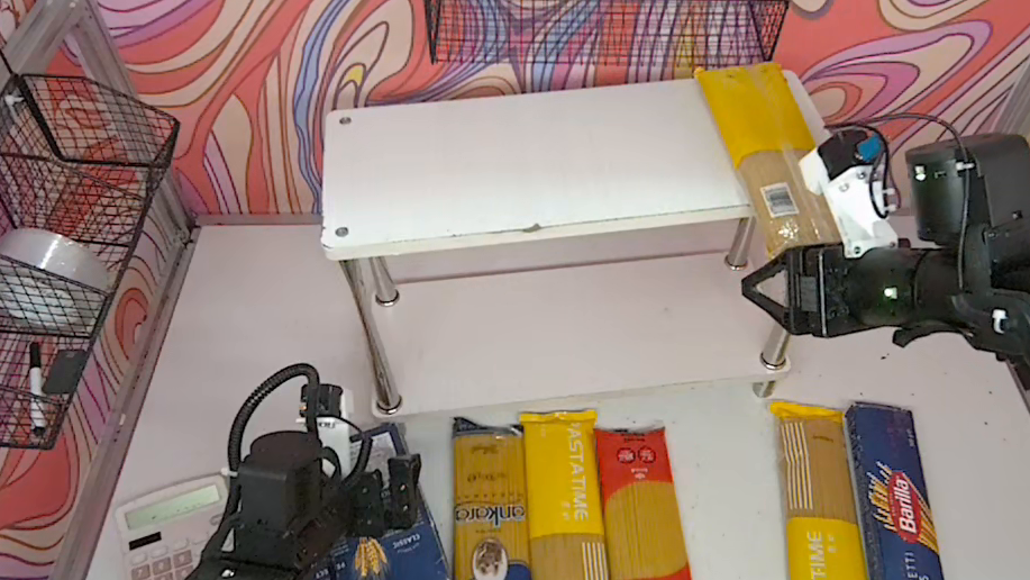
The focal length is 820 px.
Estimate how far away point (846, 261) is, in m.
0.599
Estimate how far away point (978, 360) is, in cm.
108.6
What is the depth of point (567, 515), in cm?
90.5
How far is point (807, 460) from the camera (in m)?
0.944
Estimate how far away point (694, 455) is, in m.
0.980
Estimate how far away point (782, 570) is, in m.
0.900
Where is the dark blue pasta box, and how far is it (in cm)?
(384, 579), 82.0 cm
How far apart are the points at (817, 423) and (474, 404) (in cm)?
40.8
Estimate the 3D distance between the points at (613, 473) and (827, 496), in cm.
24.0
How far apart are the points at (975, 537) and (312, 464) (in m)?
0.731
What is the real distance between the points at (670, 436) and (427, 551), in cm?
32.9
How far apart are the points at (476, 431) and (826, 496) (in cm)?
40.6
